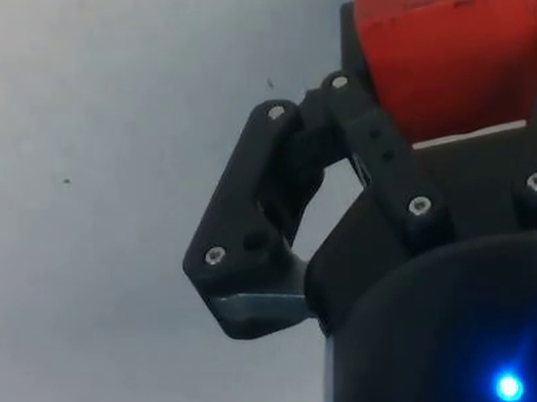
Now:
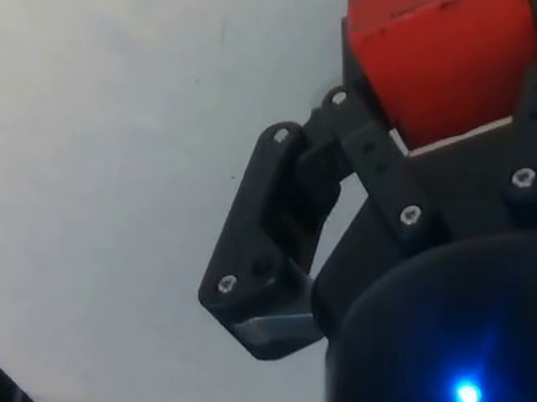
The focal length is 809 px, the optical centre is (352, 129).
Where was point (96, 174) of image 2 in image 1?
[177, 338]
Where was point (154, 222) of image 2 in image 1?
[229, 382]
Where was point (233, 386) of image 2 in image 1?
out of view
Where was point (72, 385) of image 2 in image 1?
out of view
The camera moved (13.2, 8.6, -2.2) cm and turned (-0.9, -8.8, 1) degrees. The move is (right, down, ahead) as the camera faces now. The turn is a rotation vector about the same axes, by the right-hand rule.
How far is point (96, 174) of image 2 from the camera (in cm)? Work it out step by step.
Same point in image 1: (177, 338)
Lens distortion: small
Corrected for the turn = (177, 338) rotated by (0.9, 8.8, -1) degrees = (308, 322)
Parallax in x = 308 - 96 = 212 px
Pixels from centre = 308 - 352 = -44 px
Depth = (focal length · move right - pixels from centre · move ahead) / parallax = (809 · 13.2 - (-44) · (-2.2)) / 212 = (10678.8 - 96.8) / 212 = 10582 / 212 = 49.9 cm
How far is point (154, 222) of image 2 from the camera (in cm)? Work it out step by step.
Same point in image 1: (229, 382)
Lens distortion: small
Corrected for the turn = (229, 382) rotated by (0.9, 8.8, -1) degrees = (359, 366)
Parallax in x = 359 - 154 = 205 px
Pixels from centre = 359 - 352 = 7 px
Depth = (focal length · move right - pixels from centre · move ahead) / parallax = (809 · 13.2 - 7 · (-2.2)) / 205 = (10678.8 - (-15.4)) / 205 = 10694.2 / 205 = 52.2 cm
